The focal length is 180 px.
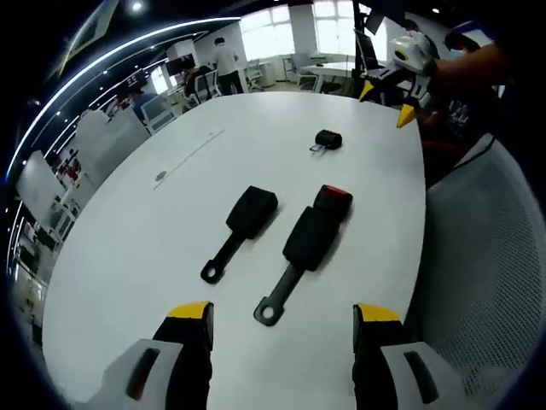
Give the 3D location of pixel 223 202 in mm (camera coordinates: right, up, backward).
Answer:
(-103, 28, -313)

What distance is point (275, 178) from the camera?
0.33 meters

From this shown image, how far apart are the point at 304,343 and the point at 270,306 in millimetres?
61

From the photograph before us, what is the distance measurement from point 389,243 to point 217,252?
251mm

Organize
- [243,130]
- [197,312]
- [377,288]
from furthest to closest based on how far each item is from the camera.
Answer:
[243,130] > [377,288] > [197,312]

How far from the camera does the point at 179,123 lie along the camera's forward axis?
68.6cm

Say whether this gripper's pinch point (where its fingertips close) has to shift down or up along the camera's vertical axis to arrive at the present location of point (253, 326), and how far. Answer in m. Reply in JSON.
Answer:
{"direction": "down", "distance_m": 0.072}

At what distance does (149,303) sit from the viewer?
0.21 meters

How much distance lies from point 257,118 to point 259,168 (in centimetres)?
28.0

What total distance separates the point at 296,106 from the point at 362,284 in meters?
0.59

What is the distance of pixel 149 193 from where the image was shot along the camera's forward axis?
0.38 metres

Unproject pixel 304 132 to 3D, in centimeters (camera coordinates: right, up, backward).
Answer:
(5.7, 21.2, -41.5)

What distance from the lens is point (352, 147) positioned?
35.9 centimetres

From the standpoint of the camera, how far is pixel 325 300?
7.70 inches

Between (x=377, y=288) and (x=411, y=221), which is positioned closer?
(x=377, y=288)

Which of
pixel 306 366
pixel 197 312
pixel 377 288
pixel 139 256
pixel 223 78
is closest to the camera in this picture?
pixel 197 312

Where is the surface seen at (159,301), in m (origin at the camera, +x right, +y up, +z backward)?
(-0.189, -0.131, -0.213)

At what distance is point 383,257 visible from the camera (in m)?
0.21

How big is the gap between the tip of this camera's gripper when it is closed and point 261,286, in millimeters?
109

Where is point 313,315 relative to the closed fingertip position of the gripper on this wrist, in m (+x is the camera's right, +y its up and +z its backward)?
(0.034, -0.055, -0.071)

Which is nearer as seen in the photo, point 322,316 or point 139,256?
point 322,316

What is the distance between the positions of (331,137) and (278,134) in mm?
144

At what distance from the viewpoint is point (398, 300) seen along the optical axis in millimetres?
175

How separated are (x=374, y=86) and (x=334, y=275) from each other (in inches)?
13.59

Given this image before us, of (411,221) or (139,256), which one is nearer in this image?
(411,221)

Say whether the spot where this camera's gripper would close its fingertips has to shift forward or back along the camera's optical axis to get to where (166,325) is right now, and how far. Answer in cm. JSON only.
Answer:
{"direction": "back", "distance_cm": 4.7}

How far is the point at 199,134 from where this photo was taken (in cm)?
52.7
